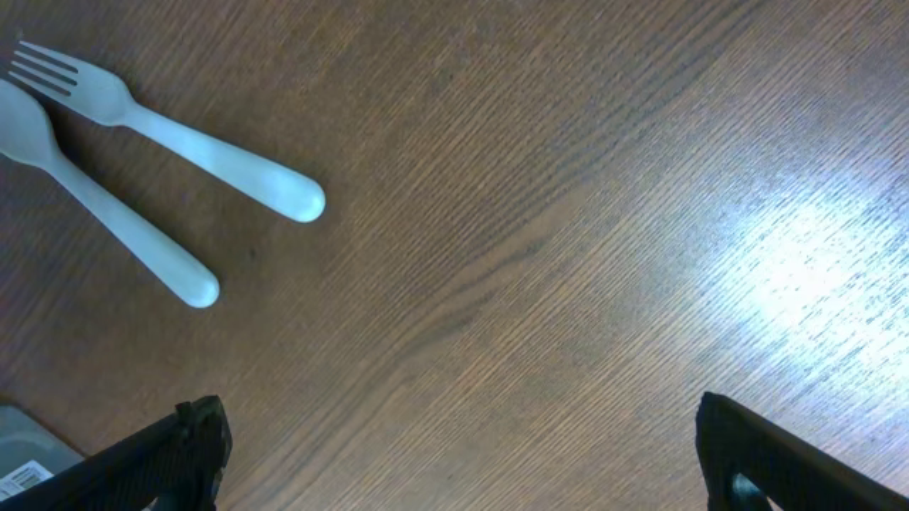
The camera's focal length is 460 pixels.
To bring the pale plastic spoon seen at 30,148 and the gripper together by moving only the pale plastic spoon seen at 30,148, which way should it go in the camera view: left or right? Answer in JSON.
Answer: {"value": "right"}
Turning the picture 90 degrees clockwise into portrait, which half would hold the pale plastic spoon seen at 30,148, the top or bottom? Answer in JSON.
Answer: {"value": "top"}
